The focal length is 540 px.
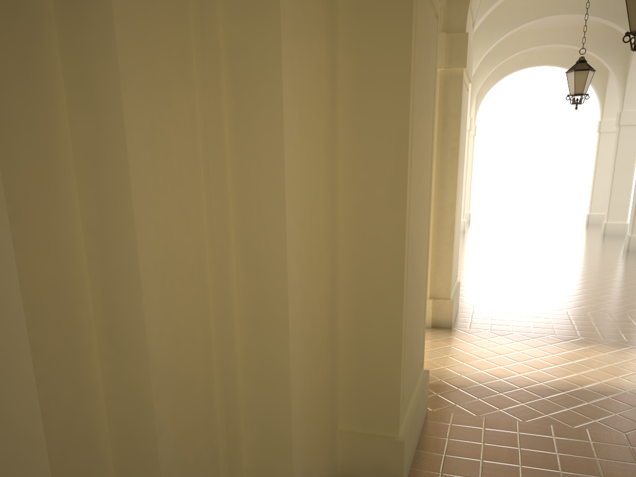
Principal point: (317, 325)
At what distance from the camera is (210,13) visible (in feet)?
8.12

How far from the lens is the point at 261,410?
10.1 ft

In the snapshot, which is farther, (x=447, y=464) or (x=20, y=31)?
(x=447, y=464)

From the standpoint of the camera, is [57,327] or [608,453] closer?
[57,327]

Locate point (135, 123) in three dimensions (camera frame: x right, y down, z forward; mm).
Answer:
(-702, -775, 2093)

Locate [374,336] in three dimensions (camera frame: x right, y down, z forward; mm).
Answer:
(399, 78, 3822)

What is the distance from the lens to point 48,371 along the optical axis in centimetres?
210

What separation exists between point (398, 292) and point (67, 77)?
2322 mm

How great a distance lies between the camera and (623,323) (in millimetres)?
8250

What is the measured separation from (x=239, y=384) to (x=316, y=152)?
4.58ft

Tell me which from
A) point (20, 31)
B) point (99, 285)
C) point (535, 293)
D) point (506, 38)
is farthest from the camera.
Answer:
point (506, 38)

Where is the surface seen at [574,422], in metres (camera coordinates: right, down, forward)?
(2.41, 0.91, 5.11)

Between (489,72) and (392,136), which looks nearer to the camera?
(392,136)

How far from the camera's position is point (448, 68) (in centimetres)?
724

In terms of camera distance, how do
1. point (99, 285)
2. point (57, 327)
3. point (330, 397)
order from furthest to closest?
point (330, 397)
point (99, 285)
point (57, 327)

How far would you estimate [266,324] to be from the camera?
2936 millimetres

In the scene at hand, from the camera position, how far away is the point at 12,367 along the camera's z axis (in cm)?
206

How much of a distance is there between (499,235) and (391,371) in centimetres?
1676

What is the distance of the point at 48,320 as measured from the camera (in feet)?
6.83

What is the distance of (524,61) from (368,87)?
21569mm

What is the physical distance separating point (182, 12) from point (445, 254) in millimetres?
6115

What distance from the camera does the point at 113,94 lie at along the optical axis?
2014 mm

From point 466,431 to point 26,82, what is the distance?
4263mm
